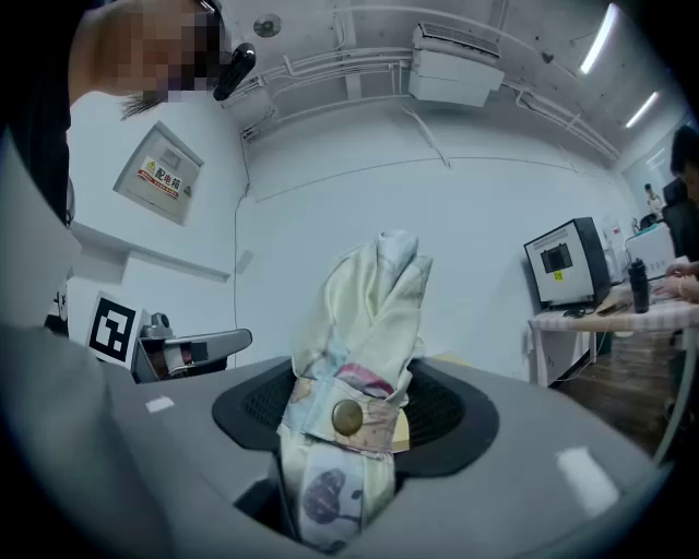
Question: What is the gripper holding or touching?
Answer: It seems to be holding a folded, cream patterned fabric item with a snap-fastened strap, probably an umbrella.

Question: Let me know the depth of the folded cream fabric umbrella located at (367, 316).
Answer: I'd say 0.090 metres.

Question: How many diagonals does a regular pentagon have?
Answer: A regular pentagon has five diagonals.

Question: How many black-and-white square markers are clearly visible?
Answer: Just one.

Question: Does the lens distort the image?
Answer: Yes, it is a wide fisheye-like view with curved lines and dark corners.

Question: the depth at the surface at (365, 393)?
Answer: 0.072 metres, roughly.

